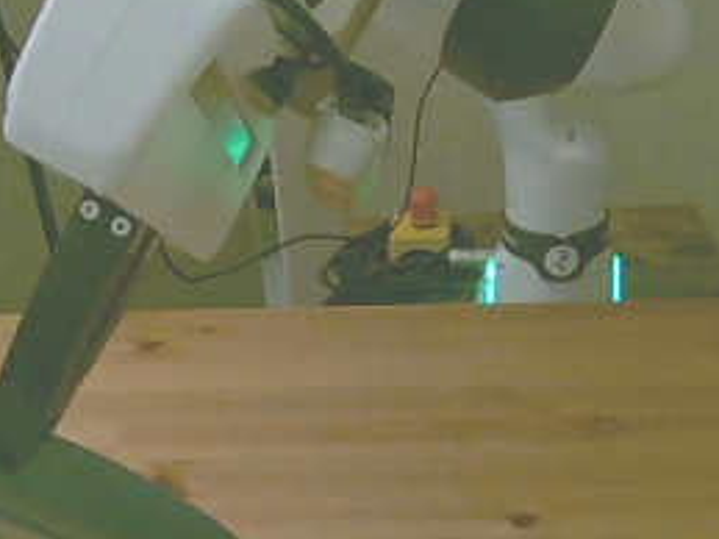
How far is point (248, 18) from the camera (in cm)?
32.4
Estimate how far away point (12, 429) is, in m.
0.38
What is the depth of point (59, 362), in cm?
37.5
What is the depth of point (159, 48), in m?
0.29
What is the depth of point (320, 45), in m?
0.38
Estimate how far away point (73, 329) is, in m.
0.37
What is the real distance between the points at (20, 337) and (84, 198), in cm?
5.4
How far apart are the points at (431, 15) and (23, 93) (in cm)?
21.7
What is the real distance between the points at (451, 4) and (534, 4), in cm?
3.5
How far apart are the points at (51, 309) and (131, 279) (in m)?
0.03
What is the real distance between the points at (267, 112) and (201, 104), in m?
0.10
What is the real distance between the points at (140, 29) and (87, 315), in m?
0.12
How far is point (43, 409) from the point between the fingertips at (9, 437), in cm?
2.1
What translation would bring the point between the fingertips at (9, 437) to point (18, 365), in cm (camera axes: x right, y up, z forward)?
0.7, 2.6, -1.2
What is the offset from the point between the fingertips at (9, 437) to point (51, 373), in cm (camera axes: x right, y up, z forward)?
1.9, 2.3, -1.2
